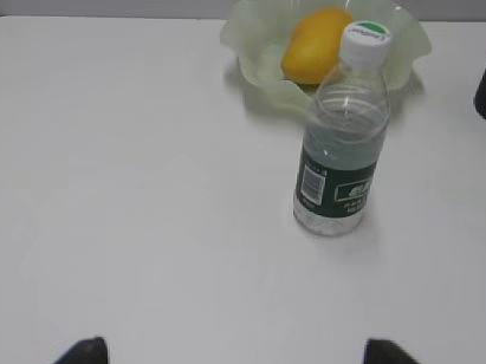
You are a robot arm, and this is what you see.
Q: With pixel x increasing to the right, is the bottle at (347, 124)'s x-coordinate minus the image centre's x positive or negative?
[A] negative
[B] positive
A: B
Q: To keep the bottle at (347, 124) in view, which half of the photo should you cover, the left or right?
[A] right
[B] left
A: B
